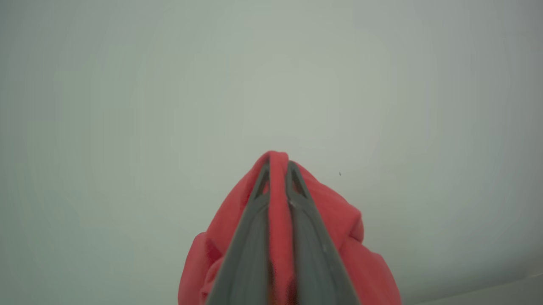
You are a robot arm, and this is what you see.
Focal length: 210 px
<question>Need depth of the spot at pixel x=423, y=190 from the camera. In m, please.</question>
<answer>The spot at pixel x=423, y=190 sits about 0.471 meters away.</answer>
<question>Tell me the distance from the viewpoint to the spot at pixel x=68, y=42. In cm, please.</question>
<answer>Roughly 39.3 centimeters from the viewpoint.</answer>
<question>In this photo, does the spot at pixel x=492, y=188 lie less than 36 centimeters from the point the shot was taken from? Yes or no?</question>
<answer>No</answer>
